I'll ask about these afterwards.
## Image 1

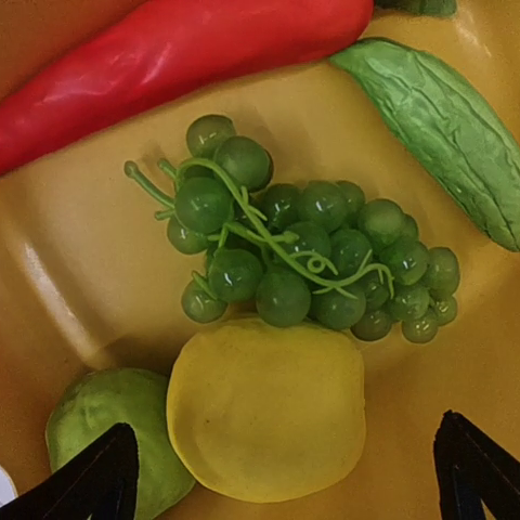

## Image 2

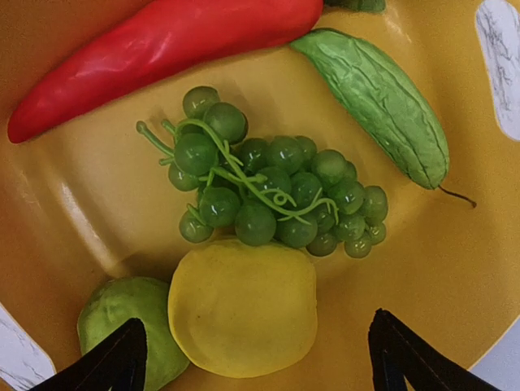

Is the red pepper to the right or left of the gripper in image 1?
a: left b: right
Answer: a
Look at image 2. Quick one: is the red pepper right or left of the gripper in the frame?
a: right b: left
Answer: b
